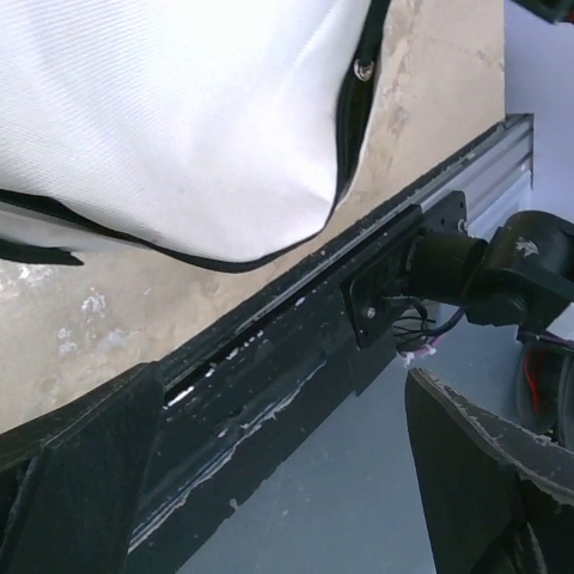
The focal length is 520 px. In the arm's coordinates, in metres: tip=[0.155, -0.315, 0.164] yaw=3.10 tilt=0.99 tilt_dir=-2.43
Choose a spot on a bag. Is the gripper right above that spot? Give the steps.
Bag: pixel (61, 126)
Where the gripper would land: (53, 288)
Gap right in the picture ≈ -0.026 m
Gap up in the picture ≈ 0.070 m
Picture right, in the arm's axes = (cos(yaw), sin(yaw)) = (cos(3.10), sin(3.10)) = (-0.999, 0.042)
Picture up, in the arm's axes = (-sin(yaw), cos(yaw)) = (-0.042, -0.999)
Move = gap right * picture right + gap up * picture up = -0.026 * (-0.999, 0.042) + 0.070 * (-0.042, -0.999) = (0.023, -0.071) m
Target = tip + move = (0.155, -0.315) + (0.023, -0.071) = (0.178, -0.386) m
Length of the move = sqrt(0.023^2 + (-0.071)^2) = 0.075 m
Lined up (within 0.02 m)? 0.075 >= 0.02, so no
